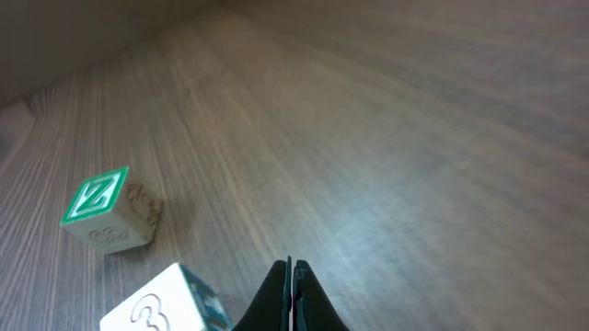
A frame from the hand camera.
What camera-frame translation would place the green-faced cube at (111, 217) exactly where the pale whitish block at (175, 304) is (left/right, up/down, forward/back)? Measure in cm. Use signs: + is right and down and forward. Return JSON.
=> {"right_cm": 4.8, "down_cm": 1.9, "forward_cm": -4.6}
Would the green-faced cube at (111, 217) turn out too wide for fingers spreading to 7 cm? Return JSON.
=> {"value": false}
